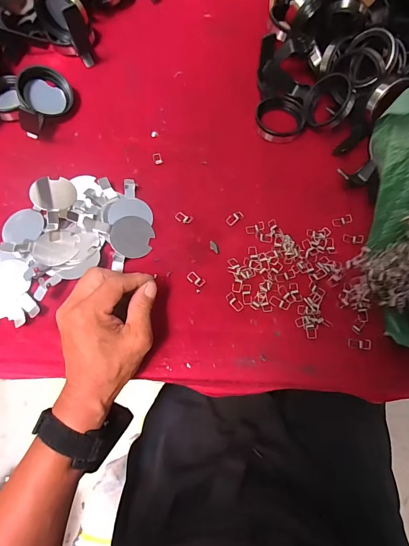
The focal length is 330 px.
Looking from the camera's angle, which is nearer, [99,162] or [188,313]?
[188,313]

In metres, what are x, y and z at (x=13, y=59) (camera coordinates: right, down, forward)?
(-0.300, -0.335, 0.514)

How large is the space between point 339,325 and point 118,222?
30.2 cm

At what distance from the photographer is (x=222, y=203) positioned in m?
0.44

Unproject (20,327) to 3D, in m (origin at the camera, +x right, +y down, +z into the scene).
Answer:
(-0.213, 0.063, 0.380)

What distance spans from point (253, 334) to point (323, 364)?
0.09 meters

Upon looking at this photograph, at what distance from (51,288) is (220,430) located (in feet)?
1.02

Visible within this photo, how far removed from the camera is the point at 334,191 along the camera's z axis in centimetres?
45.0

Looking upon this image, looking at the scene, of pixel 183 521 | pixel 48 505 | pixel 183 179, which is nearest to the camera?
pixel 48 505

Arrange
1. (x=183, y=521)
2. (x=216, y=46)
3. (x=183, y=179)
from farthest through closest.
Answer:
1. (x=216, y=46)
2. (x=183, y=179)
3. (x=183, y=521)

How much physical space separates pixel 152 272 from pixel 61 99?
307 mm

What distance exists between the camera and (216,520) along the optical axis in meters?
0.37

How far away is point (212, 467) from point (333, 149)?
471 millimetres

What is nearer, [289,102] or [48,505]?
[48,505]

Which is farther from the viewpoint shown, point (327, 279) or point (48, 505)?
point (327, 279)

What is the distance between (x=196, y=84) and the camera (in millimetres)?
513

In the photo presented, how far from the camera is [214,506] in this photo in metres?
0.39

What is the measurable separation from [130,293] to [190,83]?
364 millimetres

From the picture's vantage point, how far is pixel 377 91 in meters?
0.43

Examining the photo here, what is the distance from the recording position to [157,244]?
42.3cm

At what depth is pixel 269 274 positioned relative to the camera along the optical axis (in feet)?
1.34

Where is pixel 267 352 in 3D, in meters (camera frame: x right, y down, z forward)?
(0.073, 0.093, 0.380)

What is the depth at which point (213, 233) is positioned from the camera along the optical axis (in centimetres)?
42.7
